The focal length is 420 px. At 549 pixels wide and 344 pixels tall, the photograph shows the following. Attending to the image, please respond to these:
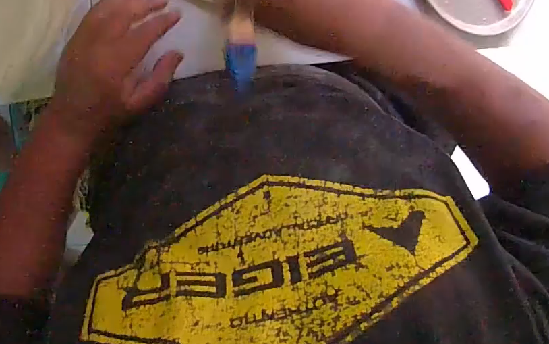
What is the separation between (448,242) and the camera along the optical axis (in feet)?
0.754

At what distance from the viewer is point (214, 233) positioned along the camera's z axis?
252mm

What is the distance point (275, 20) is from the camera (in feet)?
0.969

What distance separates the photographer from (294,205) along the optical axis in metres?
0.259

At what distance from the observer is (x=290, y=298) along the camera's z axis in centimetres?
22.7

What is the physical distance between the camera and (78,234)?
0.314 meters

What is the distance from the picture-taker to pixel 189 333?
20.3 cm

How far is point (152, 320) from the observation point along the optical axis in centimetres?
20.6

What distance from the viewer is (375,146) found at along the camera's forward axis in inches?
11.37
